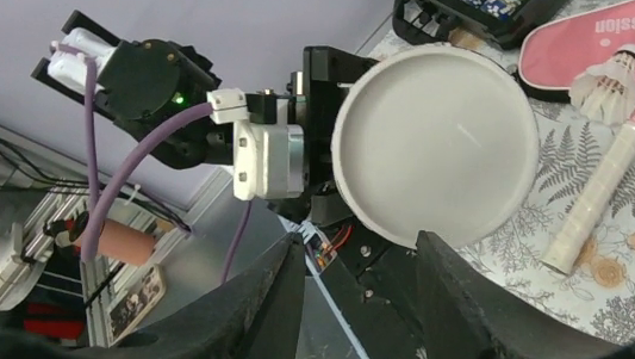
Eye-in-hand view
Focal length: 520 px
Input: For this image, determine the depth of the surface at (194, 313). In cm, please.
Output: 8.8 centimetres
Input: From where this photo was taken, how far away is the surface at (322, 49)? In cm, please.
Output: 32.7 centimetres
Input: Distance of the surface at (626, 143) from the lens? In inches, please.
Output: 18.5 inches
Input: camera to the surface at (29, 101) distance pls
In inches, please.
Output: 30.5 inches
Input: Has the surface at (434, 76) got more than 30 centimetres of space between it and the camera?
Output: no
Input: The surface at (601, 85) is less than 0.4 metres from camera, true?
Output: no
